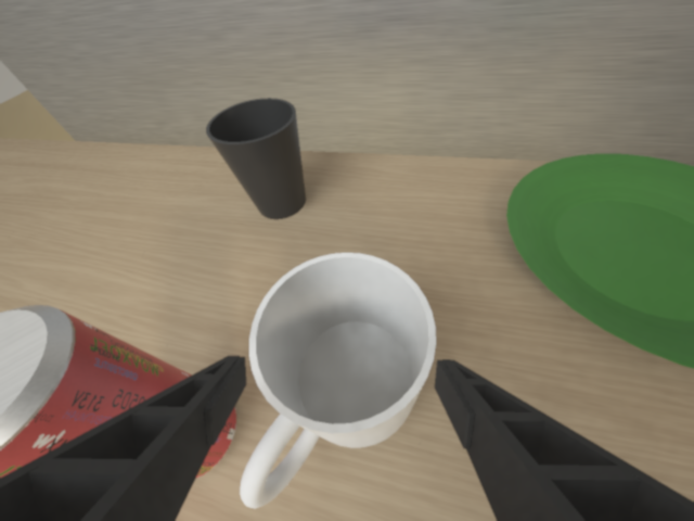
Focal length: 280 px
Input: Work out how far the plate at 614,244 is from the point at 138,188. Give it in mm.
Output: approx. 526 millimetres
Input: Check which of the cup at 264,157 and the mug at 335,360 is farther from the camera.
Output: the cup
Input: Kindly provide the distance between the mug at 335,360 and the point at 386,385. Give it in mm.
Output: approx. 40 millimetres
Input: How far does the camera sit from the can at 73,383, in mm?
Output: approx. 86 millimetres
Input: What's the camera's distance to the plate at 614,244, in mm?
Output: approx. 237 millimetres
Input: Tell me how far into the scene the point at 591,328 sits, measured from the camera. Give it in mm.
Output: approx. 202 millimetres
